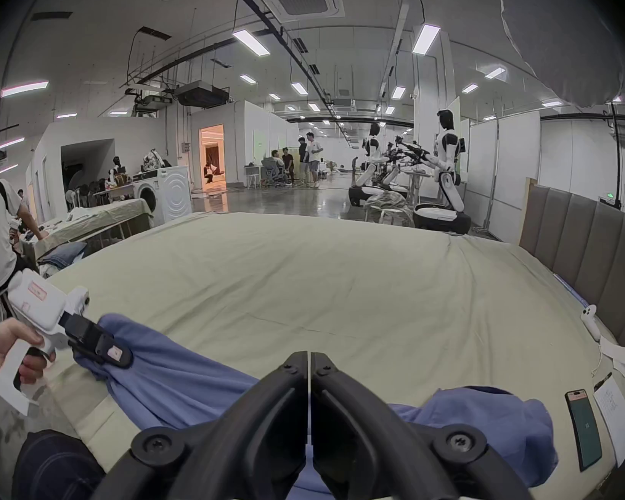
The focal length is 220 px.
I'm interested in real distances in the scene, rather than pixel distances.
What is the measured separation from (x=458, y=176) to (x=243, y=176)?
6.728m

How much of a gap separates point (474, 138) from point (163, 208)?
5.099 m

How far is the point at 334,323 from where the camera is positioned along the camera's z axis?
1.201 feet

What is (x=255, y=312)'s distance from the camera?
0.387 m

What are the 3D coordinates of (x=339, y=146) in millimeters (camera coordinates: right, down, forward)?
(1007, -3772, 7349)

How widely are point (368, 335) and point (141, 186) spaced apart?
316.6 cm

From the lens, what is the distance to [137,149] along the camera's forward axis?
17.020 feet

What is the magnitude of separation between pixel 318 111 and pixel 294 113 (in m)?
0.946

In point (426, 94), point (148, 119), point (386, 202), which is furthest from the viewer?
point (148, 119)

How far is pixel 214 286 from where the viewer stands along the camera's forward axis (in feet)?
1.512

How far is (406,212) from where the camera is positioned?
4.938 ft

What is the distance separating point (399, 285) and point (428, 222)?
7.124ft

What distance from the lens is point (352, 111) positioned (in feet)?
24.436

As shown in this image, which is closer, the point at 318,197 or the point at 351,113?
the point at 318,197

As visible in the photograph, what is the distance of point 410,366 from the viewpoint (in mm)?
271

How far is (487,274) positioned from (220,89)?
9186 millimetres

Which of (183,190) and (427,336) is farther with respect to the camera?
(183,190)

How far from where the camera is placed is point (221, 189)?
7.035m

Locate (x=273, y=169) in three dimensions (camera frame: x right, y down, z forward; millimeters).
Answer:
(-1297, -2691, 6904)

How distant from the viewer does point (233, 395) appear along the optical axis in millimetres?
210

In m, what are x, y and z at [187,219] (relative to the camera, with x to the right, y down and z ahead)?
(-0.720, -0.188, 1.117)

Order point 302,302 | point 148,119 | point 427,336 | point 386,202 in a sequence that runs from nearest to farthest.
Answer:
point 427,336, point 302,302, point 386,202, point 148,119

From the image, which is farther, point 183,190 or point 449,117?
point 183,190
